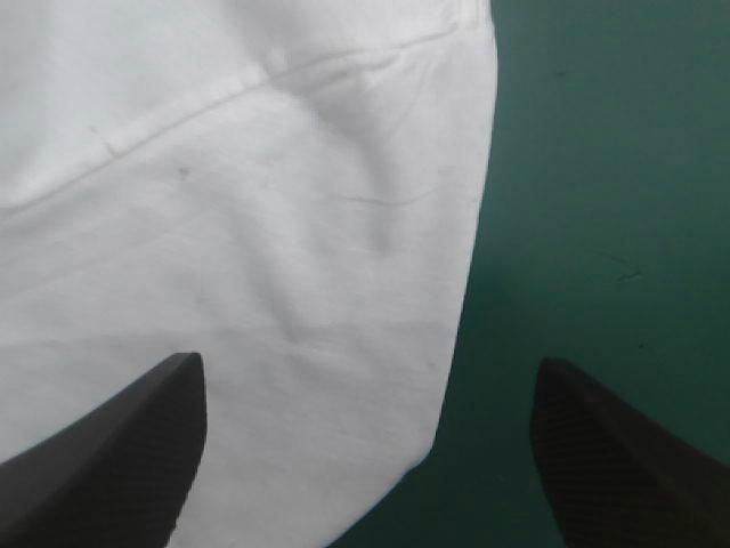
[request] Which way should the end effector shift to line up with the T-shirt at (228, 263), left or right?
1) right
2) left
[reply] 2)
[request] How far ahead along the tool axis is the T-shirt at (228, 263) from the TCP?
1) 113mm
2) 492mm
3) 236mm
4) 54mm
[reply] 4)
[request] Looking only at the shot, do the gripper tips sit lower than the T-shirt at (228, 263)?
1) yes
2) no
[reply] 1)
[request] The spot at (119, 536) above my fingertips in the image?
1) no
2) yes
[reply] 1)
